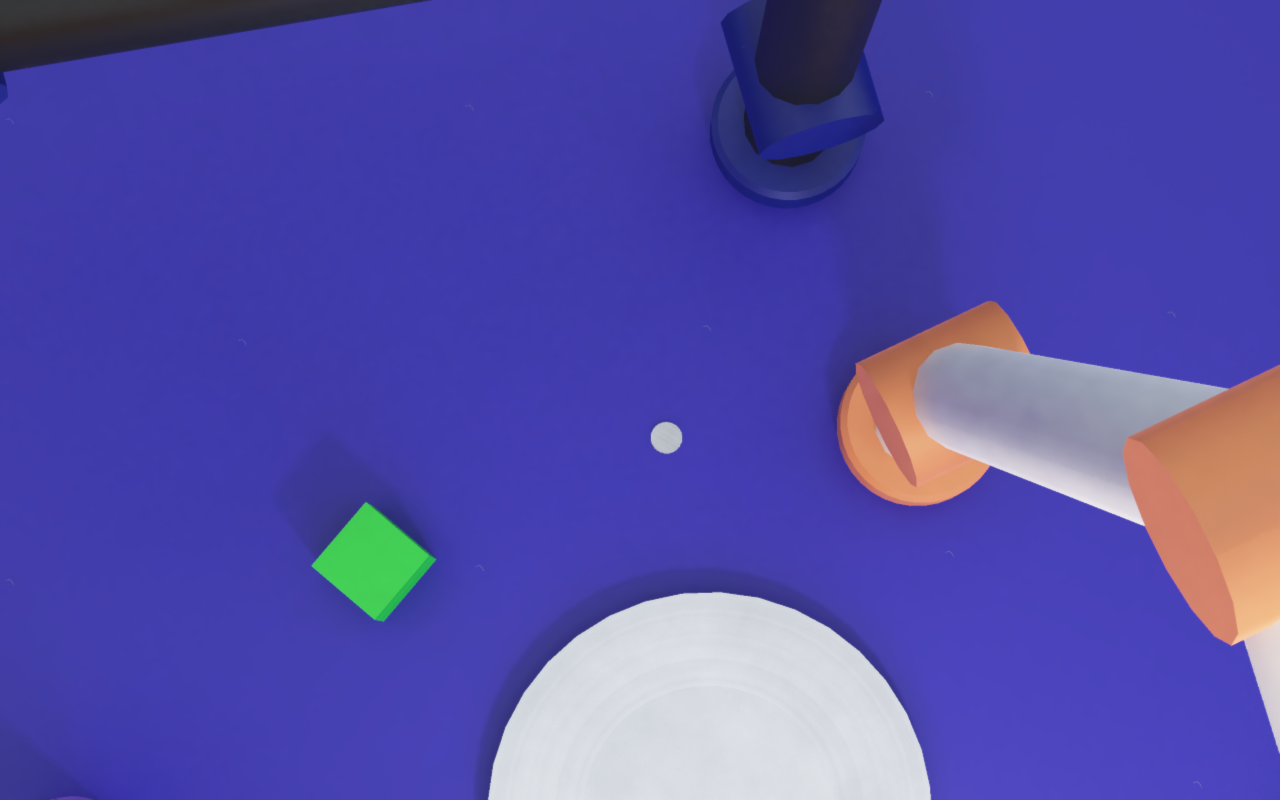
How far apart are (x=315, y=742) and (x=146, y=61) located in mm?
442

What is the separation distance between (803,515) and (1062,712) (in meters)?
0.199

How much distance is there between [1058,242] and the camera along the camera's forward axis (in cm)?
150.2

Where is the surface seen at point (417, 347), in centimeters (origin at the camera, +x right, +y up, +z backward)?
(-13.9, 3.3, -149.5)

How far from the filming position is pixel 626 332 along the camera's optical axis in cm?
149.6

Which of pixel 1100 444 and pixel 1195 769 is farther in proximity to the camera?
pixel 1195 769

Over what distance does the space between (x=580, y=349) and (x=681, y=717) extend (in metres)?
0.236

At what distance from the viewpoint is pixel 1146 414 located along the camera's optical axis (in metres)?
0.871

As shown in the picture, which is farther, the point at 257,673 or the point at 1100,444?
the point at 257,673

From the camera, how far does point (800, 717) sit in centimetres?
146.4

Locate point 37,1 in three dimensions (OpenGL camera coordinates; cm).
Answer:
(-25.8, 17.1, -102.4)

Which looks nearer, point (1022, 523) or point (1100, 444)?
point (1100, 444)

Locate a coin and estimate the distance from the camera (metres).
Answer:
(666, 437), 1.486 metres

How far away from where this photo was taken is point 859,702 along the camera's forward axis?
145.5 centimetres

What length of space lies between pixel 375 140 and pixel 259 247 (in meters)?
0.099

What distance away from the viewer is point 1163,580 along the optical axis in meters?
1.478

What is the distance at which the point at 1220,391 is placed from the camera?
84.1cm

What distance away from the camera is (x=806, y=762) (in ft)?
4.795
